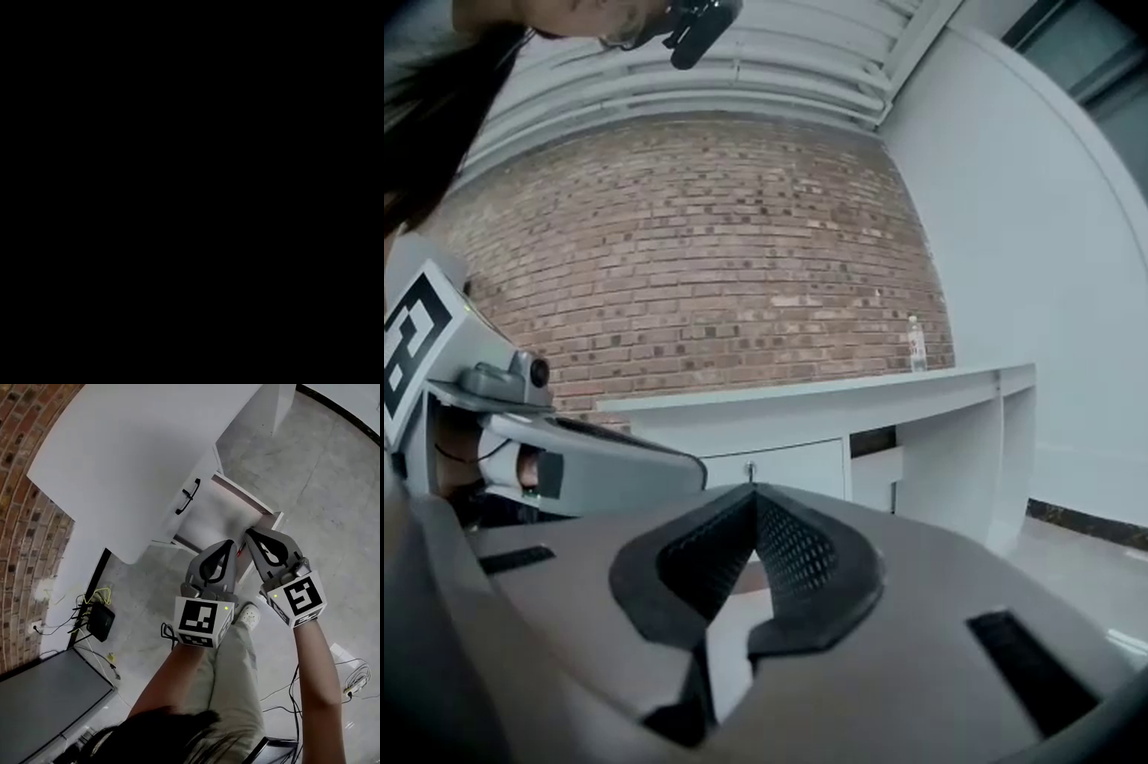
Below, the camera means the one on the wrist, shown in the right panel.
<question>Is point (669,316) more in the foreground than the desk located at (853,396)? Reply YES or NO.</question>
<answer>NO</answer>
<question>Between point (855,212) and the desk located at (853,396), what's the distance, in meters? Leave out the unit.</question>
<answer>1.187</answer>
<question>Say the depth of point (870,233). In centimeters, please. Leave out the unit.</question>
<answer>101.3</answer>
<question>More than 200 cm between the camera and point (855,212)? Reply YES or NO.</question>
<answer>NO</answer>
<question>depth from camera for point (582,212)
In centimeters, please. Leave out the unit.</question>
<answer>73.7</answer>
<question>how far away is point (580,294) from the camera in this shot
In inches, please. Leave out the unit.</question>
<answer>29.3</answer>
